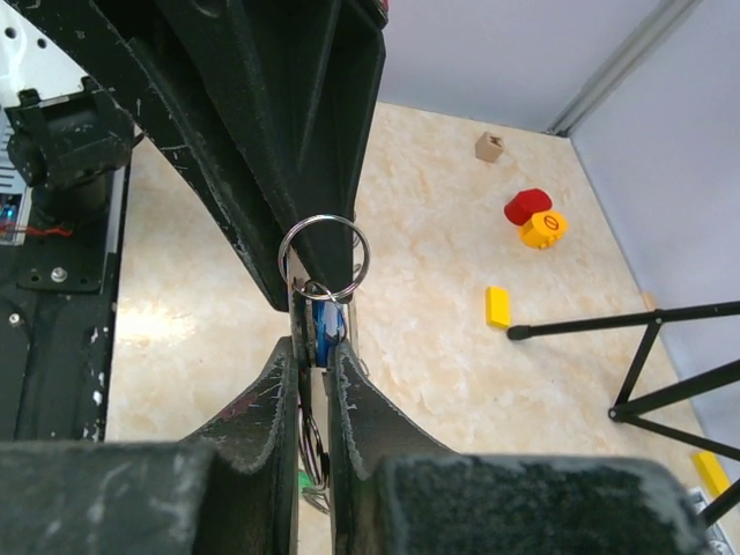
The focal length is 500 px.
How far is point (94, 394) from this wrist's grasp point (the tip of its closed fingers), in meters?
0.346

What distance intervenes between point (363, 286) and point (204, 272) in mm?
178

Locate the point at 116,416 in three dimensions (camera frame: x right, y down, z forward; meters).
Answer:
(-0.215, 0.118, 0.405)

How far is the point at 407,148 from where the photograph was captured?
0.722 meters

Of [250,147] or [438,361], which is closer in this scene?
[250,147]

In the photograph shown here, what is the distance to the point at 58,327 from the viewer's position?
417 millimetres

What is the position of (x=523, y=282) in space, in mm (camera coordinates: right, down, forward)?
(200, 7, 674)

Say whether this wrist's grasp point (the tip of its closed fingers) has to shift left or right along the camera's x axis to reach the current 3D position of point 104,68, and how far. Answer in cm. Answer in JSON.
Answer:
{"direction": "left", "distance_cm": 4.6}

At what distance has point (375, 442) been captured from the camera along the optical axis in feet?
0.249

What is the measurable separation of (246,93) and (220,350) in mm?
397

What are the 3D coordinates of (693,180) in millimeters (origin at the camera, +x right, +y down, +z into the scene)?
(452, -136, 734)

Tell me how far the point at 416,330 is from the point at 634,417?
10.49 inches

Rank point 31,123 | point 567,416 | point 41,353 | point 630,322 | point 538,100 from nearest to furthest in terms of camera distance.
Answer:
point 31,123
point 41,353
point 630,322
point 567,416
point 538,100

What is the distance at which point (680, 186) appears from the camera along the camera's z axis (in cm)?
74.9

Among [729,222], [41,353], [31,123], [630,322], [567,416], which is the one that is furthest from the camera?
[729,222]

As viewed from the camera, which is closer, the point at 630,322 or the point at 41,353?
the point at 41,353

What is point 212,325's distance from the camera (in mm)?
478

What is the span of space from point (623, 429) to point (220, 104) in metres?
0.646

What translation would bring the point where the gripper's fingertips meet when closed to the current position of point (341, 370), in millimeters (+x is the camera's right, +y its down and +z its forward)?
(9, 0, -35)

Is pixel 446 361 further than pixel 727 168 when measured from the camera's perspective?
No

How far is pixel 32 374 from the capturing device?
1.281 feet

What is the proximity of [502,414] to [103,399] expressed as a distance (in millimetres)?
404

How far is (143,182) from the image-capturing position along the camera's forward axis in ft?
1.731

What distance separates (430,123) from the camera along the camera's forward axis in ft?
2.539

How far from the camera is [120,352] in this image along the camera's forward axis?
432mm

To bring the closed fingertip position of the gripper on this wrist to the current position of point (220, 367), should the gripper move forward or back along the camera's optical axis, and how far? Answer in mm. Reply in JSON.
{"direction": "forward", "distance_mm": 313}

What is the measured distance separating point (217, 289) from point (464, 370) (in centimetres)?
28.4
